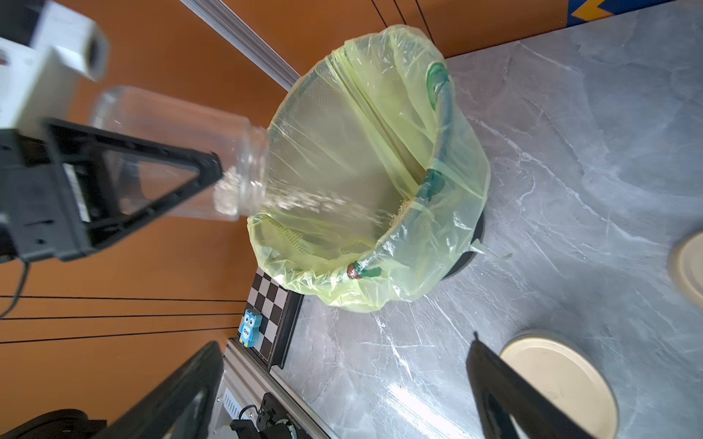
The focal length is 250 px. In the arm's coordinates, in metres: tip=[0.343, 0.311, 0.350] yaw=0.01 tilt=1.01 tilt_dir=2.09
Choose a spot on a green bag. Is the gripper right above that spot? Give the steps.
Green bag: at (418, 266)
Where the gripper would land: (494, 329)
Gap right in the picture: about -0.004 m
Gap up in the picture: about 0.046 m
Picture right, in the arm's axes = (cos(yaw), sin(yaw)) = (cos(0.01), sin(0.01)) = (1.000, 0.010)
Picture up, in the arm's axes = (-sin(yaw), cos(yaw)) = (-0.010, 1.000)
Move = gap right * picture right + gap up * picture up = -0.004 * (1.000, 0.010) + 0.046 * (-0.010, 1.000) = (-0.004, 0.046) m
New position = tip + move = (0.343, 0.311) + (-0.004, 0.046) = (0.339, 0.357) m
Distance to move = sqrt((-0.004)^2 + 0.046^2) = 0.046 m
Lined up (within 0.02 m)? 0.046 >= 0.02, so no
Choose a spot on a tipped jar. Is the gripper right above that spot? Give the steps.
Tipped jar: at (192, 126)
Where the gripper would land: (494, 329)
Gap right in the picture: about -0.115 m
Gap up in the picture: about 0.133 m
Picture right, in the arm's axes = (cos(yaw), sin(yaw)) = (cos(0.01), sin(0.01)) = (1.000, 0.010)
Picture up, in the arm's axes = (-sin(yaw), cos(yaw)) = (-0.010, 1.000)
Move = gap right * picture right + gap up * picture up = -0.115 * (1.000, 0.010) + 0.133 * (-0.010, 1.000) = (-0.116, 0.132) m
New position = tip + move = (0.343, 0.311) + (-0.116, 0.132) = (0.227, 0.443) m
Distance to move = sqrt((-0.116)^2 + 0.132^2) = 0.176 m
Lined up (within 0.02 m)? 0.176 >= 0.02, so no
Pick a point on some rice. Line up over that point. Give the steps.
Rice: at (231, 192)
Where the gripper would land: (494, 329)
Gap right in the picture: about -0.115 m
Gap up in the picture: about 0.098 m
Picture right, in the arm's axes = (cos(yaw), sin(yaw)) = (cos(0.01), sin(0.01)) = (1.000, 0.010)
Picture up, in the arm's axes = (-sin(yaw), cos(yaw)) = (-0.010, 1.000)
Move = gap right * picture right + gap up * picture up = -0.115 * (1.000, 0.010) + 0.098 * (-0.010, 1.000) = (-0.116, 0.097) m
New position = tip + move = (0.343, 0.311) + (-0.116, 0.097) = (0.227, 0.408) m
Distance to move = sqrt((-0.116)^2 + 0.097^2) = 0.151 m
Lined up before the move (within 0.02 m)? 0.151 >= 0.02, so no
